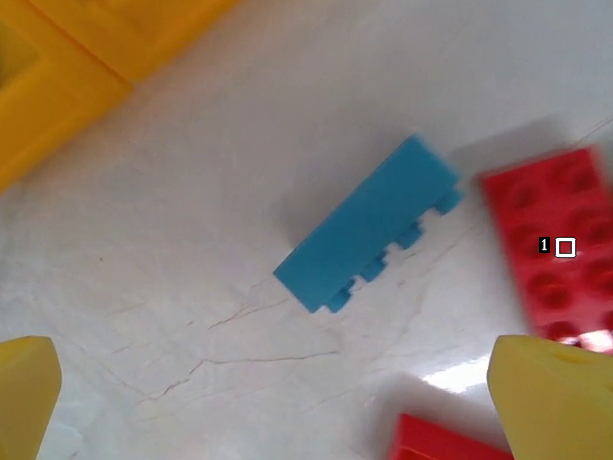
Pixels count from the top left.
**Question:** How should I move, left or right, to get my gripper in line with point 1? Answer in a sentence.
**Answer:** Point 1 lies to the gripper's right.

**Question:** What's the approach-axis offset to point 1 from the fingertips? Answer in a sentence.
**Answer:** Depth-wise, along the approach, point 1 lies in front of the fingers by 1.8 inches.

